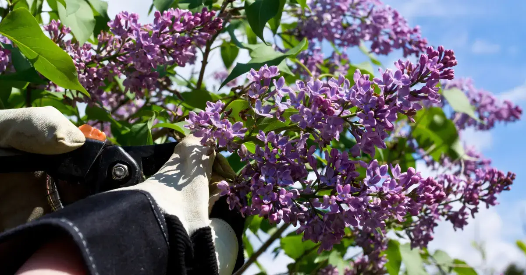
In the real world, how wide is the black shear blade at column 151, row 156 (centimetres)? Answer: 2.1
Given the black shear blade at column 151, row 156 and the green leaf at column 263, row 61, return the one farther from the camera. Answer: green leaf
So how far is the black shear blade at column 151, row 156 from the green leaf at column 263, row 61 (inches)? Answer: 5.7
